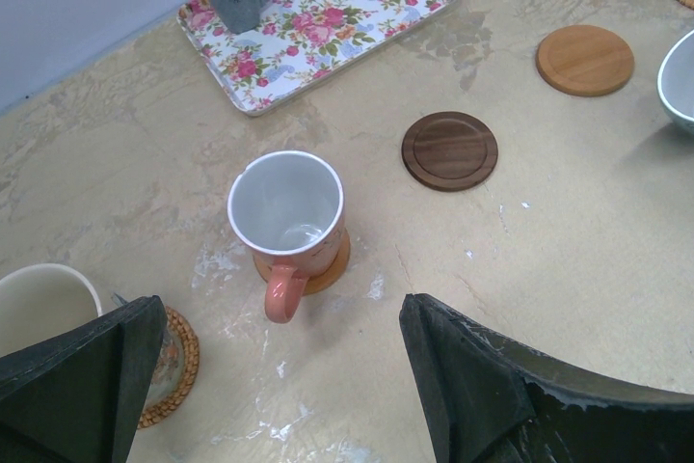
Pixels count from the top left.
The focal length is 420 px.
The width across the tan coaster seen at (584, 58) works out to 9cm.
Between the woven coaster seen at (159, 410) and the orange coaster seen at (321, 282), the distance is 17cm.
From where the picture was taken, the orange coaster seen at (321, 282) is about 37cm away.
